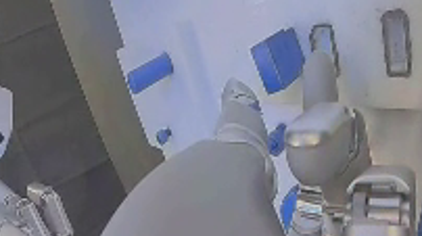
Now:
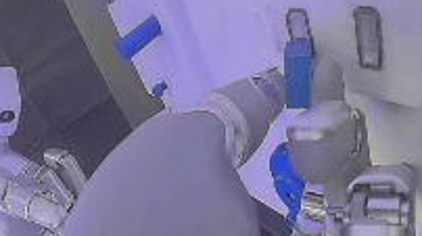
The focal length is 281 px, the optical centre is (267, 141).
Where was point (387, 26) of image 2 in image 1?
[414, 28]
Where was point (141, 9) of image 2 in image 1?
[152, 47]
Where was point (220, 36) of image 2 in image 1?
[235, 71]
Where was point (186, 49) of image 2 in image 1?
[198, 88]
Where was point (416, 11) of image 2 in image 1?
out of view
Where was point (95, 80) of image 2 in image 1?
[91, 144]
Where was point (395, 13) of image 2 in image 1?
out of view
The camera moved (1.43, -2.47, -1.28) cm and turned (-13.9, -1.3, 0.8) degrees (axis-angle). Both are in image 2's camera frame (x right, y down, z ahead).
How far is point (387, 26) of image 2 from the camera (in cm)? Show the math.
Same point in image 1: (414, 28)
Lens distortion: too large to triangulate
Depth ≈ 10.2 cm
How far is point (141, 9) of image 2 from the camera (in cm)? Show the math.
Same point in image 1: (152, 47)
Lens distortion: too large to triangulate
Depth ≈ 23.7 cm
